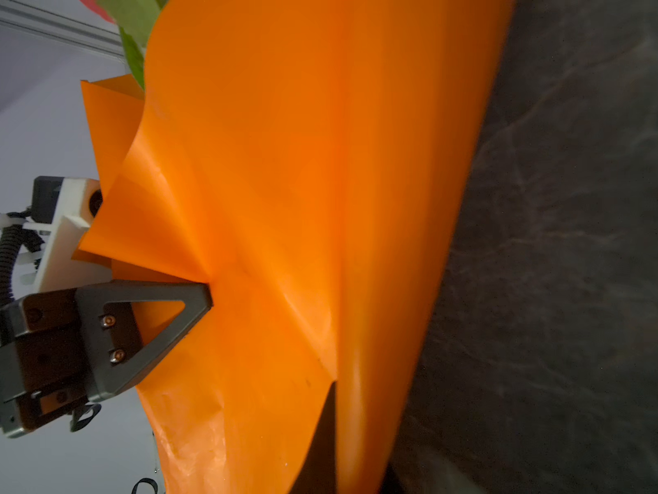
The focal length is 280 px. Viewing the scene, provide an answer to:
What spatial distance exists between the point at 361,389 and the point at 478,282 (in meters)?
0.04

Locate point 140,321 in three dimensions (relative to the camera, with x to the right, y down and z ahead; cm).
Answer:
(-12.5, 4.6, 19.5)

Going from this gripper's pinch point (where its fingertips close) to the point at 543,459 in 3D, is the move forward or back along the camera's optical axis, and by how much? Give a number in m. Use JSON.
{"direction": "back", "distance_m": 0.029}

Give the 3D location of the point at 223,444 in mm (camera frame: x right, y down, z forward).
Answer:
(-66, 117, 184)

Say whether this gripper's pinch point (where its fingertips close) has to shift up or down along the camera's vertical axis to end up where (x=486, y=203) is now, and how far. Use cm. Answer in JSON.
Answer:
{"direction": "up", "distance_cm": 5.8}

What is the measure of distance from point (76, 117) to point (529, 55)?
29.53 inches

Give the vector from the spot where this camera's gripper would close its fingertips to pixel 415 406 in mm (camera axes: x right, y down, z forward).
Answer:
(25, 4, 0)

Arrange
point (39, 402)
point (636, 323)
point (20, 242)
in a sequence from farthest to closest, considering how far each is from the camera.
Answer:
point (20, 242)
point (39, 402)
point (636, 323)

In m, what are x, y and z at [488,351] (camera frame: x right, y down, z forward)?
(0.044, 0.027, 0.075)

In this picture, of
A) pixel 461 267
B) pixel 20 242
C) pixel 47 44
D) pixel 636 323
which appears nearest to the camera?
pixel 636 323

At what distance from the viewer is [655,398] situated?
0.05m

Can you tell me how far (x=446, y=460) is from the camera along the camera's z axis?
8.9cm

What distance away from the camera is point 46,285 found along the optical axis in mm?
189

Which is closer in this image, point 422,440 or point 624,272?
point 624,272

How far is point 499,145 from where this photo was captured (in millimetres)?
66

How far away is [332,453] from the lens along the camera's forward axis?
0.06m

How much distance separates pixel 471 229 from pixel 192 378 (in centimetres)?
19.2

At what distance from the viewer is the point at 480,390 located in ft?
0.25

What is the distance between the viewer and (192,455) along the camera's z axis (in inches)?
7.55

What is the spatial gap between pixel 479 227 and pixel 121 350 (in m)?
0.21

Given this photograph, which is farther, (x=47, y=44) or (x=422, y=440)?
(x=47, y=44)

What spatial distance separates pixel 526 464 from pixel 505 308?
0.125 ft

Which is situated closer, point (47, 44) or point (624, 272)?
point (624, 272)

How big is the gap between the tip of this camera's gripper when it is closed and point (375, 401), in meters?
0.03

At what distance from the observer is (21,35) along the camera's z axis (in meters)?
0.52

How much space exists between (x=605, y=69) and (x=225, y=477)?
245mm

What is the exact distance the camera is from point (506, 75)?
0.06 metres
